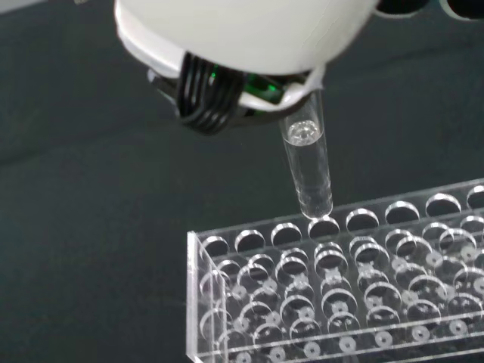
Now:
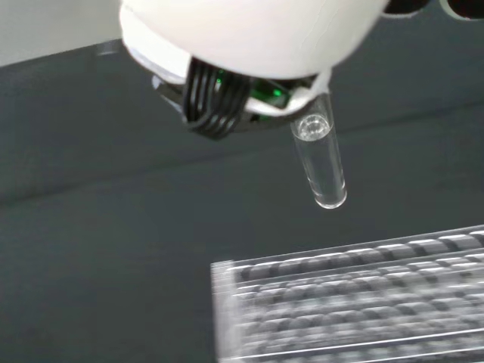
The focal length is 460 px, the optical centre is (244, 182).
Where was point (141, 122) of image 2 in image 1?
[97, 82]
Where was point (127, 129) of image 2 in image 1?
[82, 91]
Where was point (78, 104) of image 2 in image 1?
[28, 66]
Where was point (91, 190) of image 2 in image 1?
[40, 161]
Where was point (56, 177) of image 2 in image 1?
[2, 148]
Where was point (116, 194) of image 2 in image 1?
[68, 165]
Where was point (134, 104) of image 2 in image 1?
[90, 62]
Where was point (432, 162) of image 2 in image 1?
[433, 110]
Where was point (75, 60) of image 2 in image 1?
[27, 18]
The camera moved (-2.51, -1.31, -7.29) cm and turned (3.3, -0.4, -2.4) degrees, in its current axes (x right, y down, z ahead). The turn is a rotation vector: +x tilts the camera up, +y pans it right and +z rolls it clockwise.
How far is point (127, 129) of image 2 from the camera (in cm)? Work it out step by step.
In image 1: (82, 91)
Lens distortion: small
Corrected for the turn = (82, 91) rotated by (-3.3, 0.4, 2.4) degrees = (91, 112)
Parallax in x = 91 − 127 = -36 px
Pixels from centre = 91 − 244 = -153 px
Depth = (focal length × move right − pixels from centre × move ahead) ÷ parallax = (460 × (-2.51) − (-153) × (-7.29)) ÷ (-36) = (-1154.6 − 1115.37) ÷ (-36) = -2269.97 ÷ (-36) = 63.1 cm
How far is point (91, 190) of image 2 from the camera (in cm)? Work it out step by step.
In image 1: (40, 161)
Lens distortion: small
Corrected for the turn = (40, 161) rotated by (-3.3, 0.4, 2.4) degrees = (45, 179)
Parallax in x = 45 − 91 = -46 px
Pixels from centre = 45 − 244 = -199 px
Depth = (focal length × move right − pixels from centre × move ahead) ÷ parallax = (460 × (-2.51) − (-199) × (-7.29)) ÷ (-46) = (-1154.6 − 1450.71) ÷ (-46) = -2605.31 ÷ (-46) = 56.6 cm
